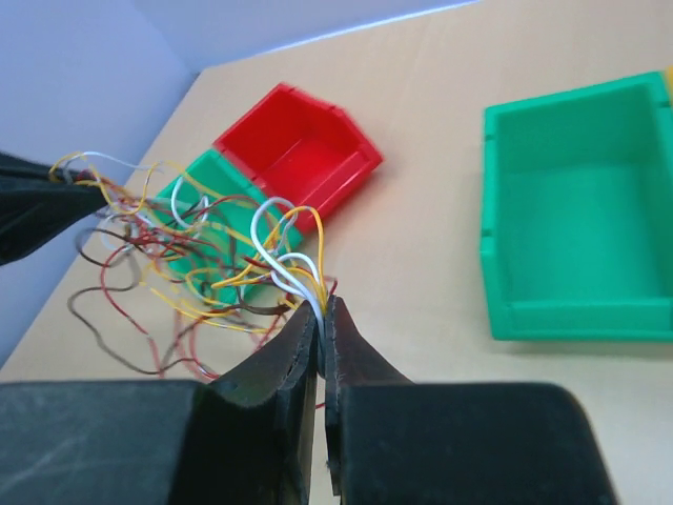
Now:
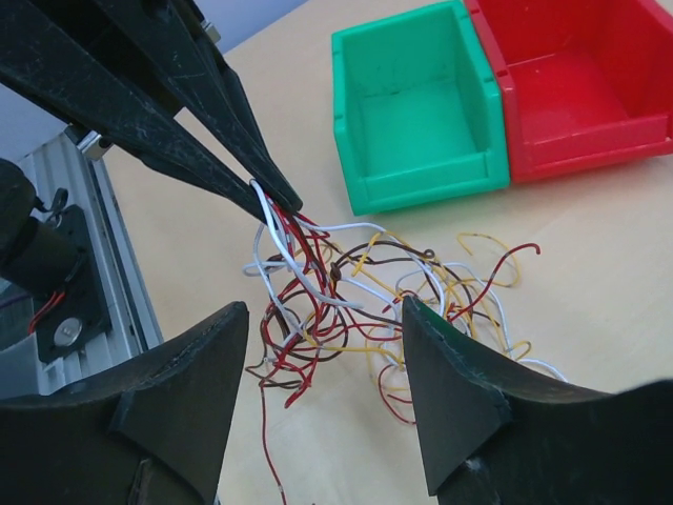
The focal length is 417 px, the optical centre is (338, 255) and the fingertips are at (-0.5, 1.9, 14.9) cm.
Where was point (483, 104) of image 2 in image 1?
[253, 199]
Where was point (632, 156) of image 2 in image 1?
[357, 181]
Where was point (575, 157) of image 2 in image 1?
[327, 198]
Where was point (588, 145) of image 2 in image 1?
[329, 188]
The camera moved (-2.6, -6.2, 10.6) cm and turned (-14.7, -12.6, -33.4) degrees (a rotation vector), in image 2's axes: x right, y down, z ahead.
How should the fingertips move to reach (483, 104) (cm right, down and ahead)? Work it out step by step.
Same point in image 1: (253, 199)
Lens distortion: small
Corrected for the turn = (253, 199) rotated by (14.7, 12.6, 33.4) degrees = (418, 76)
Disparity in x = 418 − 483 = -65 px
Pixels from centre = 418 − 338 = 80 px
Depth = (focal length × move right − pixels from centre × move ahead) ÷ disparity = (417 × (-2.6) − 80 × 10.6) ÷ (-65) = (-1084.2 − 848) ÷ (-65) = -1932.2 ÷ (-65) = 29.7 cm
Right of the camera = (x − centre x) × depth ÷ focal length = (483 − 338) × 29.7 ÷ 417 = 10.3 cm
Down from the camera = (y − centre y) × depth ÷ focal length = (104 − 255) × 29.7 ÷ 417 = -10.8 cm
From the fingertips = (right, down, depth) − fingertips = (10.3, -10.8, 29.7) − (-0.5, 1.9, 14.9) = (10.8, -12.7, 14.8) cm
Is that point where the fingertips would close? no
